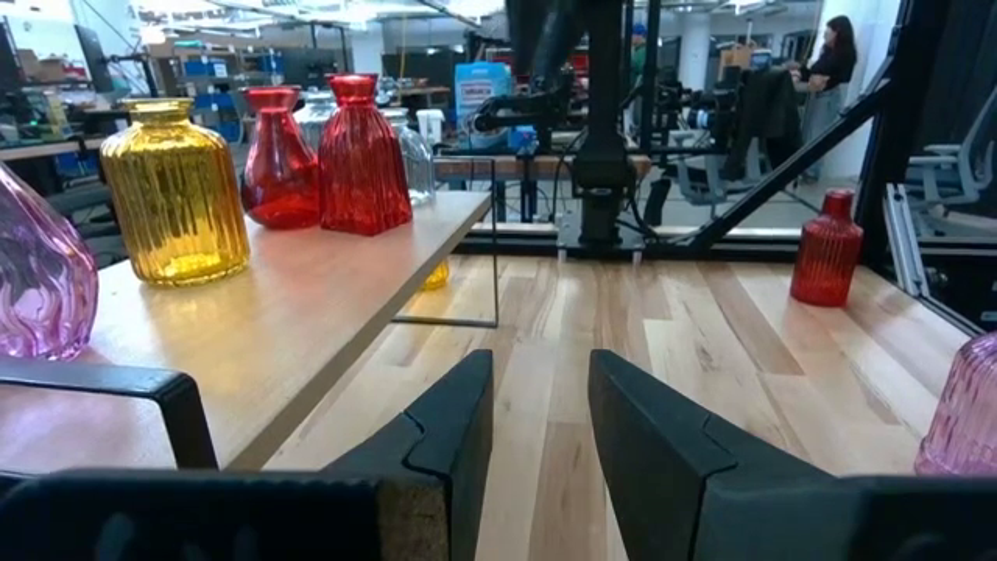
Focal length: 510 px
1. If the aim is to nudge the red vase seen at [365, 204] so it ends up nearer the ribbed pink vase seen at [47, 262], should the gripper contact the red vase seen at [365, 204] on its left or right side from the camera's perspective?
right
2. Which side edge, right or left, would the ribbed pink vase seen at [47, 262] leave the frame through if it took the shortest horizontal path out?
left
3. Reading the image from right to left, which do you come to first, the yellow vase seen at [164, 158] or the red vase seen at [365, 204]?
the red vase
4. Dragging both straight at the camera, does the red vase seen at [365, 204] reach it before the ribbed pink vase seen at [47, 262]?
no
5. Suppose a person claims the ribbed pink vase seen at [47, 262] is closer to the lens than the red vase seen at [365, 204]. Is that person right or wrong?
right
